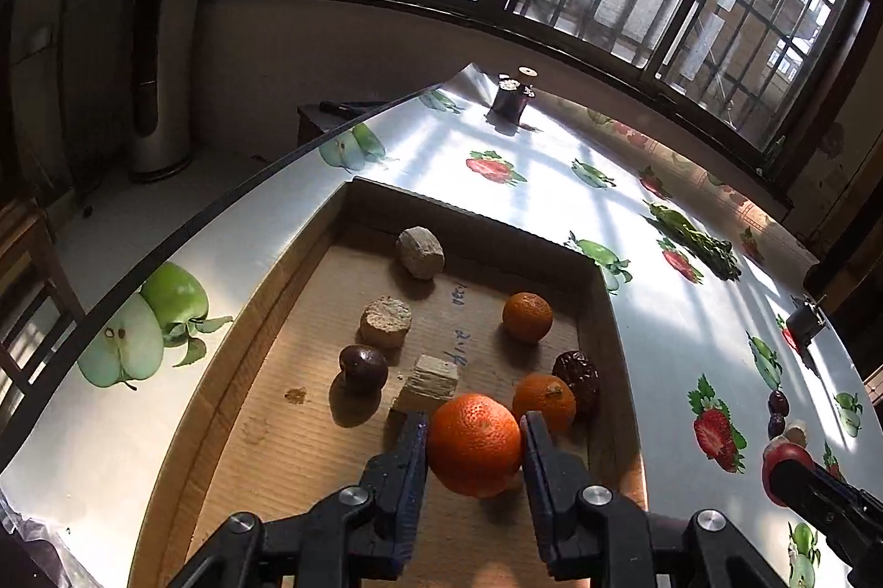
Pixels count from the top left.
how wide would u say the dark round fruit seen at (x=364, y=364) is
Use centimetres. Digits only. 2.2
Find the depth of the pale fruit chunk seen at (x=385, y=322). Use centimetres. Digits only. 20.5
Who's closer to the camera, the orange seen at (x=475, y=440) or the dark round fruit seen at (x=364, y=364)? orange
